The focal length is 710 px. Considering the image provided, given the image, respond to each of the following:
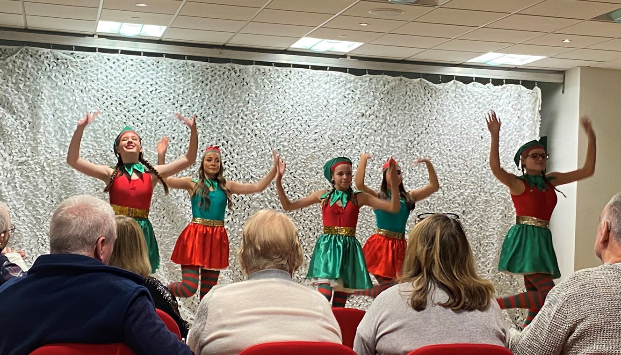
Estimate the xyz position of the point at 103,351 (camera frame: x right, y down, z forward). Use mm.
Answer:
(-540, 453, 1851)

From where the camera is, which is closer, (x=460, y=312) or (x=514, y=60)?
(x=460, y=312)

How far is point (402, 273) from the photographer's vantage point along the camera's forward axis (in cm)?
239

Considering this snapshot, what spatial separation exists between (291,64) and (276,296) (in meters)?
5.08

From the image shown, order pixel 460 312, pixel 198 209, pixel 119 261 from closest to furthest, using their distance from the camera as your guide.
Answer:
1. pixel 460 312
2. pixel 119 261
3. pixel 198 209

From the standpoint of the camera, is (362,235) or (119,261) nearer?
(119,261)

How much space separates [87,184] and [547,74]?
4.81 metres

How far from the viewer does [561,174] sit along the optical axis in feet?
19.0

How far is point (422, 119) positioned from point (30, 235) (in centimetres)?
394

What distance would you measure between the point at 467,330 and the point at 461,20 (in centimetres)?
384

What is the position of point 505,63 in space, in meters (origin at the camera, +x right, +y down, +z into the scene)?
(2.02, -1.18, 7.35)

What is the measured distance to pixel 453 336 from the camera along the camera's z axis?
7.22 ft

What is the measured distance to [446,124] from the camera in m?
7.45

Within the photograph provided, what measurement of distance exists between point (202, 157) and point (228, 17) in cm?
118

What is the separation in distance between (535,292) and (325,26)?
107 inches

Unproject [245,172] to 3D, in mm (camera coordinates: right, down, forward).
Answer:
(-616, -44, 6754)

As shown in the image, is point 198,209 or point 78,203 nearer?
point 78,203

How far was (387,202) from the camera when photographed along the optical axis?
591 cm

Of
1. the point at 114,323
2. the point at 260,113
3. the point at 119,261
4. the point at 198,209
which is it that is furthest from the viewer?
the point at 260,113

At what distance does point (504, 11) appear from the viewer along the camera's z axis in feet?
17.3

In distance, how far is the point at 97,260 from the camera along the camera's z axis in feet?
6.49

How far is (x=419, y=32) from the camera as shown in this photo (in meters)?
6.02

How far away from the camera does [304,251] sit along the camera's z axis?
6.93 metres
